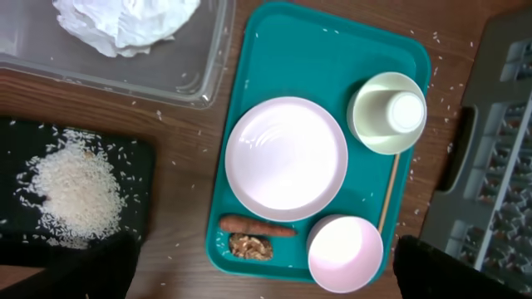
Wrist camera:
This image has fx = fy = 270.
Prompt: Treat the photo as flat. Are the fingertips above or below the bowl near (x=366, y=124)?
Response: below

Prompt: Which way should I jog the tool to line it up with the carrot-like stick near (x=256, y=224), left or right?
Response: left

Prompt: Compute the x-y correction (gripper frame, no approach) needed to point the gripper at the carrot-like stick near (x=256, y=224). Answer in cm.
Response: left 1.6 cm, down 20.5 cm

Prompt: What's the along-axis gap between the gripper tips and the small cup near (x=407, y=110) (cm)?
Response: 26.6 cm

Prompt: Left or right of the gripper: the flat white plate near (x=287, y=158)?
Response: right

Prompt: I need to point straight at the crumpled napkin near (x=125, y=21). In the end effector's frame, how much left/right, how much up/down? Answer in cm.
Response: left 17.1 cm, up 7.0 cm

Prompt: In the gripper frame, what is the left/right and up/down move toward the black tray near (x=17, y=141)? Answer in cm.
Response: left 33.3 cm, down 7.5 cm

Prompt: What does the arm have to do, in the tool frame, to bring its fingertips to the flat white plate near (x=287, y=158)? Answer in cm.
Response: right 3.1 cm, down 12.3 cm, forward 30.0 cm

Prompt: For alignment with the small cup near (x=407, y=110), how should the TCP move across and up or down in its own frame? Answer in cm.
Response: right 18.3 cm, down 3.5 cm

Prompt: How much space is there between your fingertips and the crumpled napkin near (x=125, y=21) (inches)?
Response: 13.5 in

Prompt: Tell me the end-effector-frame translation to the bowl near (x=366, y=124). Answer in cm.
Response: right 14.1 cm, down 6.5 cm, forward 29.0 cm

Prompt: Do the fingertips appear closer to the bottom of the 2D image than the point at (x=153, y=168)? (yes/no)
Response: yes

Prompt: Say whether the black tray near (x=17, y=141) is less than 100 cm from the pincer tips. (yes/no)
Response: yes

